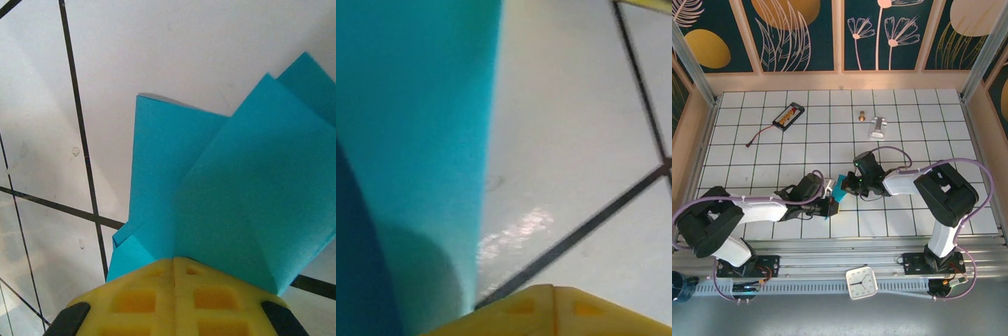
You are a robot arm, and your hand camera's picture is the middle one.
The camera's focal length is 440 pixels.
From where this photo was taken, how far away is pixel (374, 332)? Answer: About 9.5 cm.
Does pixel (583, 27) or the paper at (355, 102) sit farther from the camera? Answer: Pixel (583, 27).
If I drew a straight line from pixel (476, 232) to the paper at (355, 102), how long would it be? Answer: About 4.0 cm.
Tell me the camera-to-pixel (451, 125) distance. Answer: About 10.2 cm.
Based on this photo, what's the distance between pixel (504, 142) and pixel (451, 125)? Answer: About 1.5 cm.
